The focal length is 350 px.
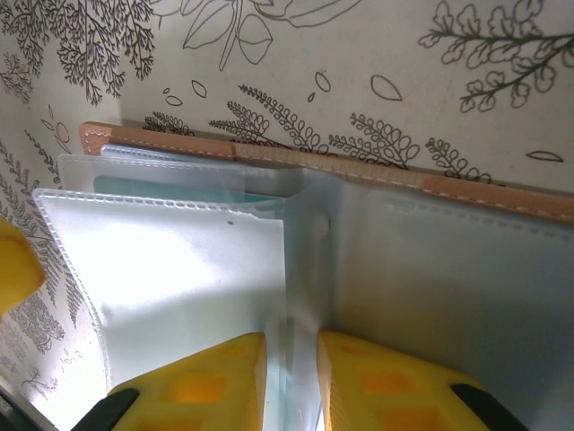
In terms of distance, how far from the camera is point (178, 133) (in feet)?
0.32

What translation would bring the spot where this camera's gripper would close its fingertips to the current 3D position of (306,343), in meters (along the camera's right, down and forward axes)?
(0.003, -0.001, 0.001)

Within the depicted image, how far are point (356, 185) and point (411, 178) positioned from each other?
0.01 m

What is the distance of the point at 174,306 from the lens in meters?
0.10

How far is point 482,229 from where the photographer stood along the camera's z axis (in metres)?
0.07

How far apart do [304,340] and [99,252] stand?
6.2 cm

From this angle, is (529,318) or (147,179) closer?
(529,318)

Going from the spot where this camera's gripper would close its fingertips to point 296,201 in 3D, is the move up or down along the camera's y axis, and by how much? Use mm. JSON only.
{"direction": "up", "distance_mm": 39}

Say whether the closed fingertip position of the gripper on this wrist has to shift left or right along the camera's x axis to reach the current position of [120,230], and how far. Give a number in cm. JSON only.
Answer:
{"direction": "left", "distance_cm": 4.5}

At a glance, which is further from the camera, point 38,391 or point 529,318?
point 38,391

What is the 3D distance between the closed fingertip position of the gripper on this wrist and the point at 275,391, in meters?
0.02

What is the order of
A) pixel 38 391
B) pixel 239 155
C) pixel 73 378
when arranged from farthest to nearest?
pixel 38 391
pixel 73 378
pixel 239 155

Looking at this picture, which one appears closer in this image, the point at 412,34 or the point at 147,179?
the point at 412,34

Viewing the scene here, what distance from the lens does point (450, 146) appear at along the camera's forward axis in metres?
0.06

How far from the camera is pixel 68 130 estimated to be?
12.5cm

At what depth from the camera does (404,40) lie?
62 mm

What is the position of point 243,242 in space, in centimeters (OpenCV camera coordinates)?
(-1.1, 0.7, 8.3)

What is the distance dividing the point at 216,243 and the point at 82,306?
128 millimetres

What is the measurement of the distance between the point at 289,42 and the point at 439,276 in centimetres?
5.8

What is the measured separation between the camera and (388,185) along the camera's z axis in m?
0.07

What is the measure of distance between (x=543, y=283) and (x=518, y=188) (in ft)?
0.06

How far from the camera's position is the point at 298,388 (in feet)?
0.33

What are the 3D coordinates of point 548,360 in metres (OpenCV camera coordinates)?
(0.050, 0.028, 0.067)

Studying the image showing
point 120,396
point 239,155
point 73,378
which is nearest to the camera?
point 120,396

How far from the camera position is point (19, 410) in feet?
1.03

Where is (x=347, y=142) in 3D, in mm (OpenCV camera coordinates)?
(12, -15, 74)

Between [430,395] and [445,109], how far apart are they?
5.0 cm
